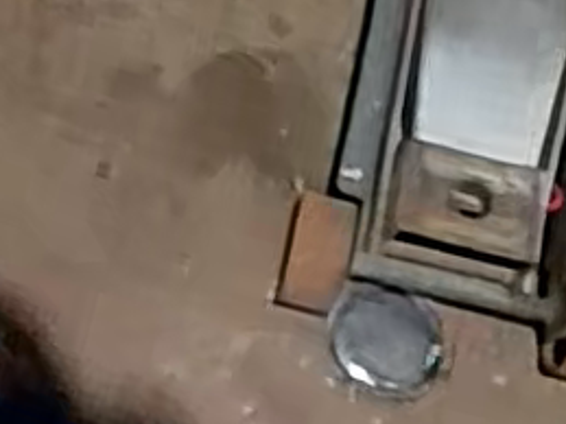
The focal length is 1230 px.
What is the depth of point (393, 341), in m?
0.963
